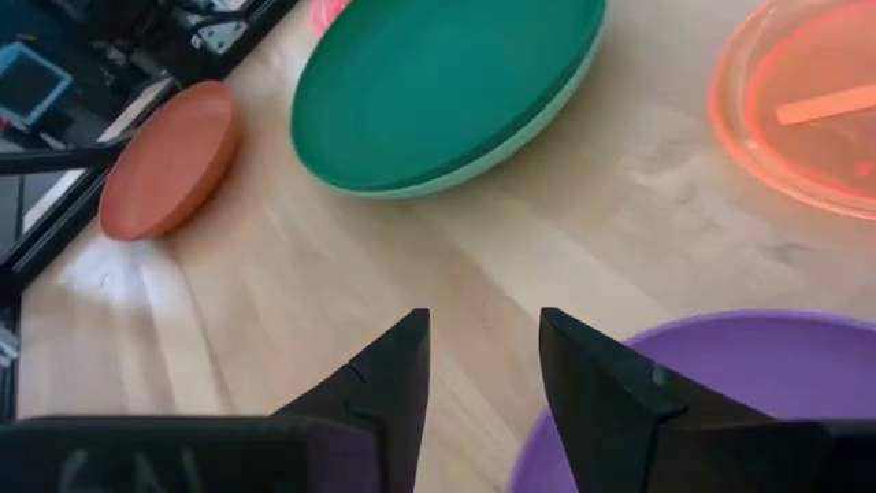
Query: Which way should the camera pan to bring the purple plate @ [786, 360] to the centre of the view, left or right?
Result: Right.
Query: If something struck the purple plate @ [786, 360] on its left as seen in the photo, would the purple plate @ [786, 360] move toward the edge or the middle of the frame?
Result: The edge.
